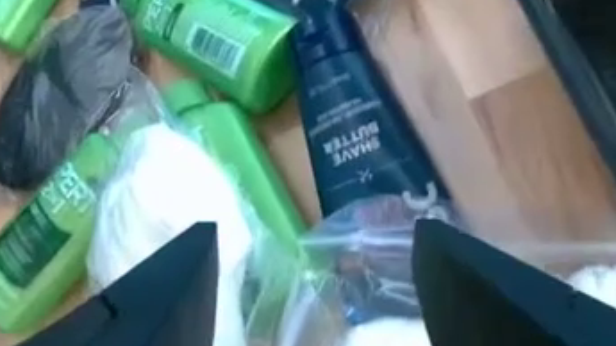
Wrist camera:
| range to the dark blue tube near (347, 113) (centimeters) | 18.7 |
| point-to-point distance pixel (91, 254)–the grey disc near (61, 88) (centimeters) | 11.3 |
| the grey disc near (61, 88) camera depth (centimeters) | 26.4 |
| farthest of pixel (106, 300) and pixel (416, 181) | pixel (416, 181) |
| distance from camera to pixel (350, 325) (centimeters) | 16.3 |
| 3D dist the dark blue tube near (347, 113) to pixel (416, 181) (centimeters) | 3.1 |
| Euclidean distance pixel (350, 325) to pixel (329, 127) (centimeters) | 6.2 |
